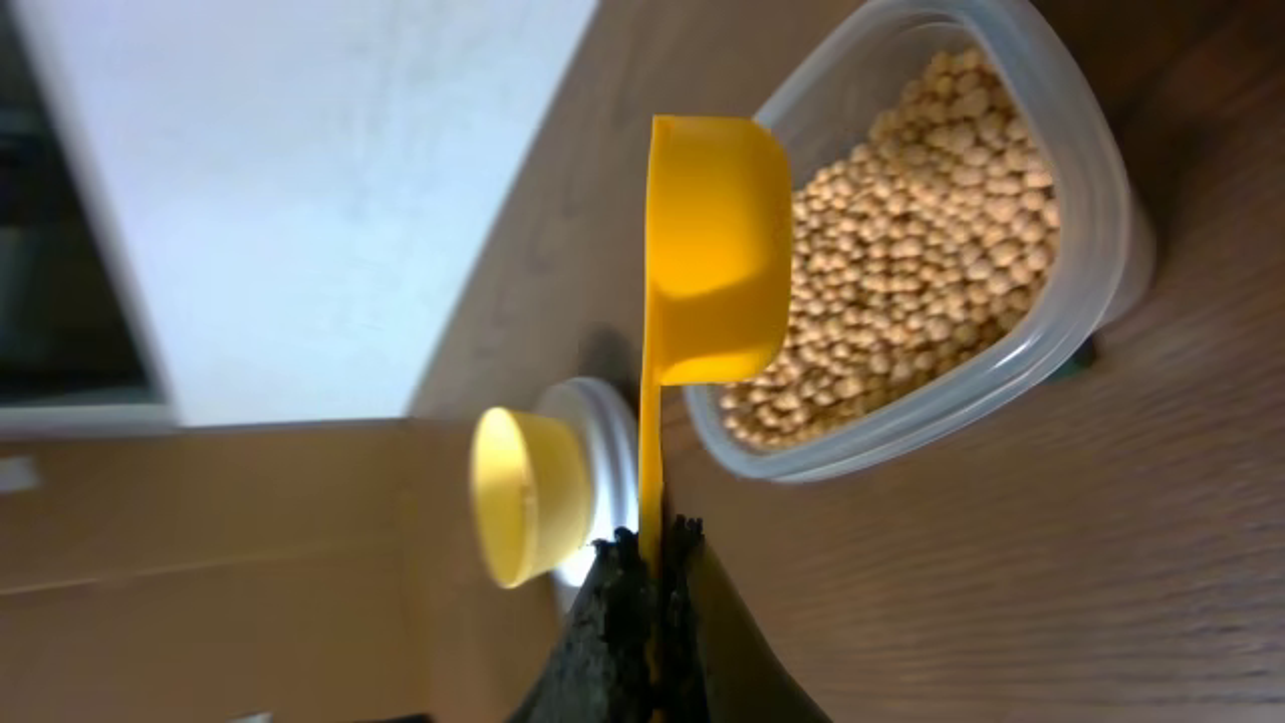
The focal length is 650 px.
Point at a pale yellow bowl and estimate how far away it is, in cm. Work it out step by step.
Position in the image: (543, 462)
Endpoints: (520, 412), (543, 571)
Apparent size = √((543 - 520)² + (571 - 412)²) = 161 px
Real size ≈ 10.0 cm
Distance from the camera = focal length · real size / apparent size = 650 · 10.0 / 161 = 40.4 cm
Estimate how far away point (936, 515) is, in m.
0.247
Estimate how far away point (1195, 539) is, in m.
0.178
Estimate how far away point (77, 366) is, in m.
1.027
